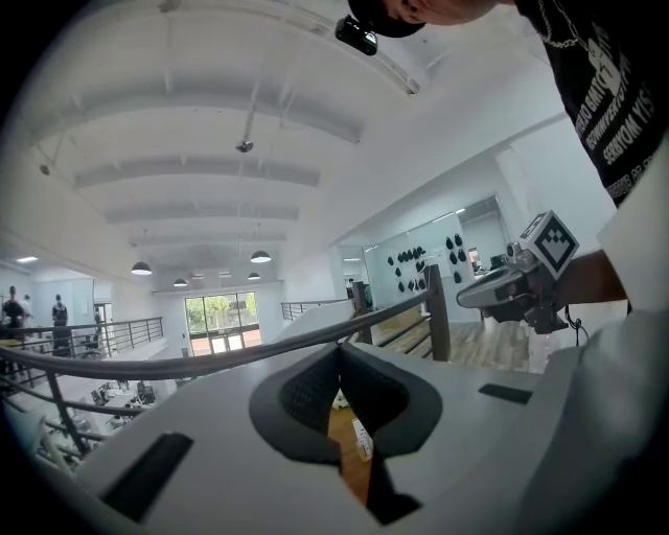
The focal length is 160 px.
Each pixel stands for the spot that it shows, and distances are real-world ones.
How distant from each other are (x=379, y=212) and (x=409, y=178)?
0.642 m

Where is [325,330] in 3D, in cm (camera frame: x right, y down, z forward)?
(-5.5, 33.9, 78.9)

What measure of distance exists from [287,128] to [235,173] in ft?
4.864

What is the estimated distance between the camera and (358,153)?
2.329 meters

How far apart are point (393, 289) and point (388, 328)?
1.066 m

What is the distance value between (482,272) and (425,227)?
13.318 ft

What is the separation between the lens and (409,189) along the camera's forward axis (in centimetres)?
174.7

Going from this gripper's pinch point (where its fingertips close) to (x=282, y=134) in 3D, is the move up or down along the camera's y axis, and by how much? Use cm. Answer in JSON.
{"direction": "up", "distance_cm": 219.6}

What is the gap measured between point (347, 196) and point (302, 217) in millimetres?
1966

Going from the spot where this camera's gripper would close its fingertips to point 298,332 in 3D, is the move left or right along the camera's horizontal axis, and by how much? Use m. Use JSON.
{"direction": "left", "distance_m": 0.541}

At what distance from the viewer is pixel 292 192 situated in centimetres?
370.2

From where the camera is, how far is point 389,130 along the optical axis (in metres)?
1.759

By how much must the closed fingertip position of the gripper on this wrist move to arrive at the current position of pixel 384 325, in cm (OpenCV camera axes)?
(128.6, 156.0, 391.2)

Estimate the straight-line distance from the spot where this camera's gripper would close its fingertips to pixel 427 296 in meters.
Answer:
1.608

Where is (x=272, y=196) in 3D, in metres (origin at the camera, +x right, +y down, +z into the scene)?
(-1.626, -1.761, 3.684)

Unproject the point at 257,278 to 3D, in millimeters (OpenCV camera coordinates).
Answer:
(-2980, 479, 5636)

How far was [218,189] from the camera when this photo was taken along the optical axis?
2.877m

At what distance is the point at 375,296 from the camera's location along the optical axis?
438.6cm

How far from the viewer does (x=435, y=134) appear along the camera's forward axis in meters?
1.290

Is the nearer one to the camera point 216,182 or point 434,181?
point 434,181

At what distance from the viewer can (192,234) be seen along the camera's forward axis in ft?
12.817

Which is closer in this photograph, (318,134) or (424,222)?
(318,134)

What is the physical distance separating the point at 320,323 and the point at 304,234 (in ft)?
8.815

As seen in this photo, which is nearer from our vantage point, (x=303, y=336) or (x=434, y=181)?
(x=303, y=336)

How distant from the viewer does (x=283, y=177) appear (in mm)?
2992

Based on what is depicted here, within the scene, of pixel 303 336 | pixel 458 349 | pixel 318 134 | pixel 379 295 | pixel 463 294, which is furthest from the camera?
pixel 379 295

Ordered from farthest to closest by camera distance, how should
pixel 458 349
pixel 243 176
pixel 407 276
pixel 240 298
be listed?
pixel 240 298, pixel 407 276, pixel 243 176, pixel 458 349
